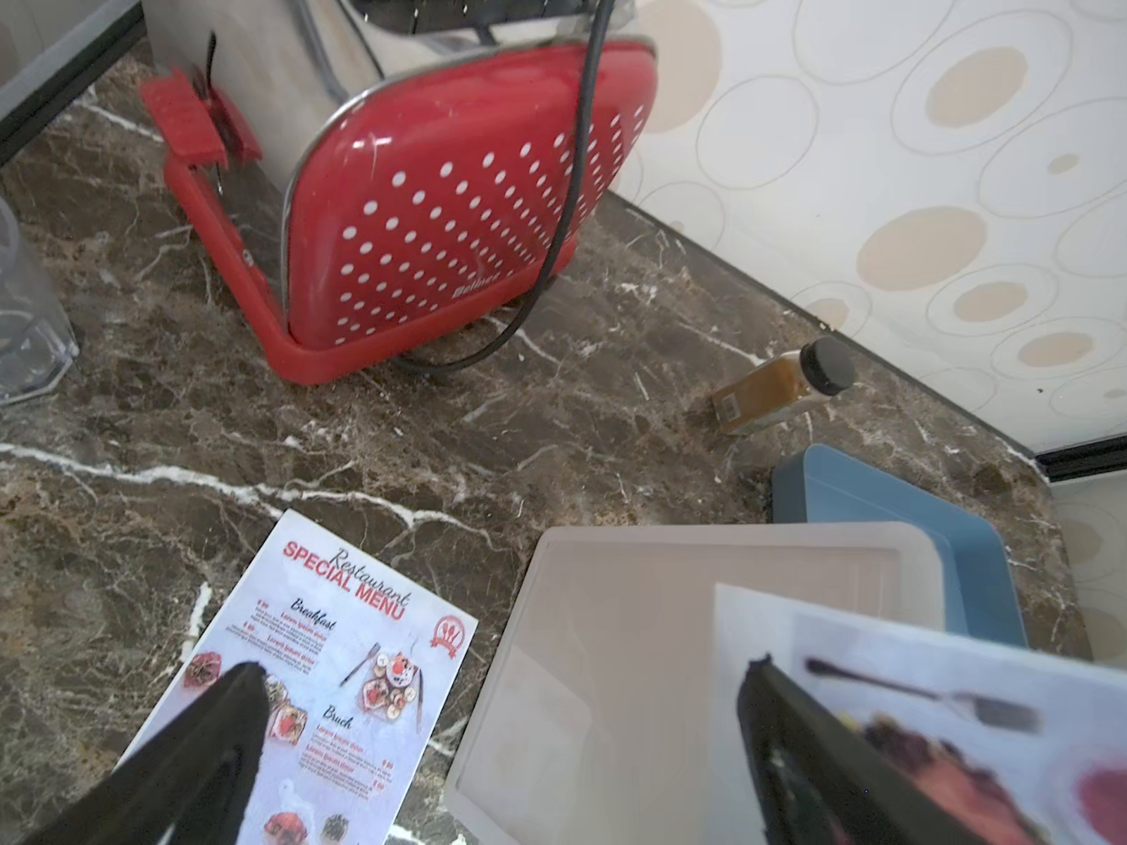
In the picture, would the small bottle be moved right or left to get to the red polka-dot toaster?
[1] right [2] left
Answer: 2
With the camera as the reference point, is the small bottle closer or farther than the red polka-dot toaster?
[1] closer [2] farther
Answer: 2
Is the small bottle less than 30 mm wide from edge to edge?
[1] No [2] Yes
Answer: 1
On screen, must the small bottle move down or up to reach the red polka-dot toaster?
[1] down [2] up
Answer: 2
